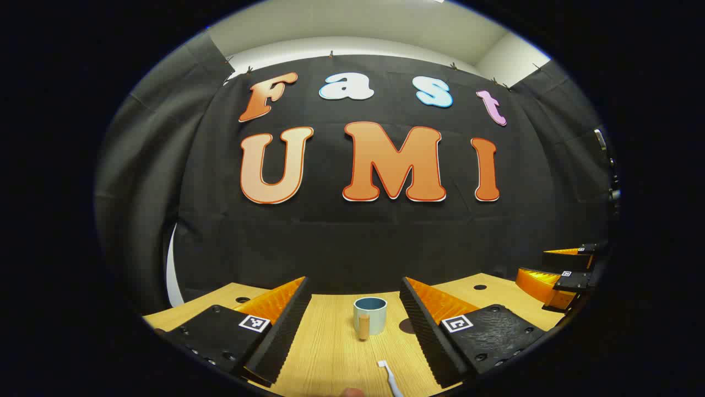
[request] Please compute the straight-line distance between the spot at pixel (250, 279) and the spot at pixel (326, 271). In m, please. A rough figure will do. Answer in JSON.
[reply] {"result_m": 0.36}
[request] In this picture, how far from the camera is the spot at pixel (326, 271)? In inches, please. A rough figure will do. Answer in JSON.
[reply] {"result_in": 24}
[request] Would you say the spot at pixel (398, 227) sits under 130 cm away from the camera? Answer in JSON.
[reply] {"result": true}
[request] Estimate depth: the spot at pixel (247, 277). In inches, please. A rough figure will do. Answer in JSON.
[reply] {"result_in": 24}
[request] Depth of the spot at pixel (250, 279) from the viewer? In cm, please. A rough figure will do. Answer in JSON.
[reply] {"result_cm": 61}
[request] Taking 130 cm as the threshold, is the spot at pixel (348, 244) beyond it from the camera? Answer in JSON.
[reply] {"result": false}
